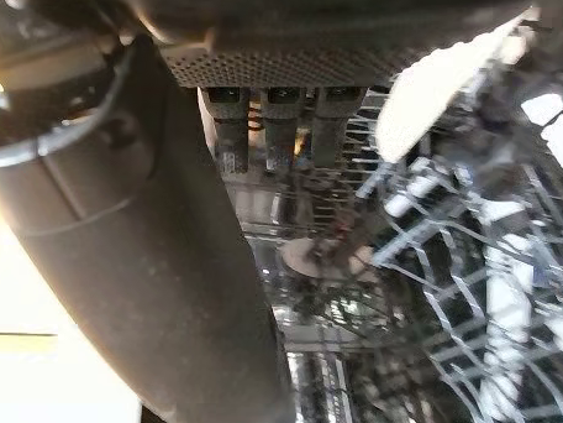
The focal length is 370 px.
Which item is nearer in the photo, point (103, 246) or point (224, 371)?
point (103, 246)

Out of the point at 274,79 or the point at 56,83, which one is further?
the point at 274,79

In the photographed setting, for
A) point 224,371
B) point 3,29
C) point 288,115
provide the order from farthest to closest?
point 288,115, point 224,371, point 3,29

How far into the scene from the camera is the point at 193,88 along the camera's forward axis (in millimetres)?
90

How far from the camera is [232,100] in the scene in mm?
115

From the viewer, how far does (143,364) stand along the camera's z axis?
0.07 meters

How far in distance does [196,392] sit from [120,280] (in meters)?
0.03

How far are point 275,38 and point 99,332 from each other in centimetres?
5.6

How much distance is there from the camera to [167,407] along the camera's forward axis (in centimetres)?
7.6

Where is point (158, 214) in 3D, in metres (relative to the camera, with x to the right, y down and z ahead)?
(-0.017, 0.000, 0.049)

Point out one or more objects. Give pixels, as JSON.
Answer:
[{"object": "rack wires", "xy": [452, 301]}]

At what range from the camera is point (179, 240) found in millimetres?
52

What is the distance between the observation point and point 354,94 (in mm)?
119

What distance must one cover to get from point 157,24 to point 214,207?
2.7 centimetres

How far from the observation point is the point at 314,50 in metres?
0.06

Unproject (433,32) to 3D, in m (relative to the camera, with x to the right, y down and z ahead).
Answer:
(0.022, -0.026, 0.057)

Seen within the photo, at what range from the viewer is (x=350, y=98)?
12.1 centimetres
